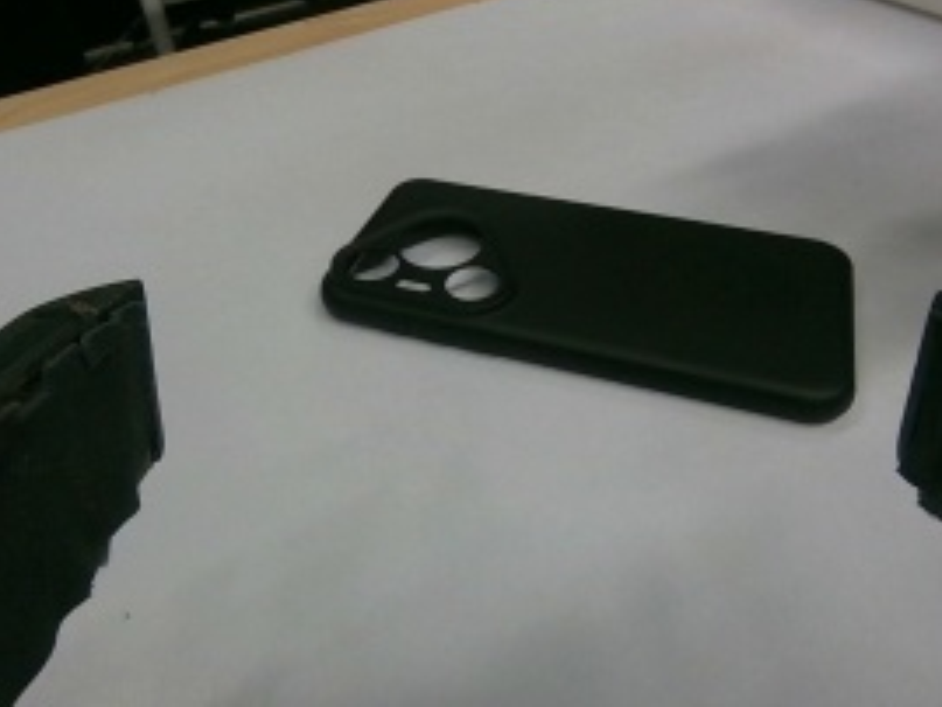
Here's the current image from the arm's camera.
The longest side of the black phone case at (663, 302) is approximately 15.9 centimeters.
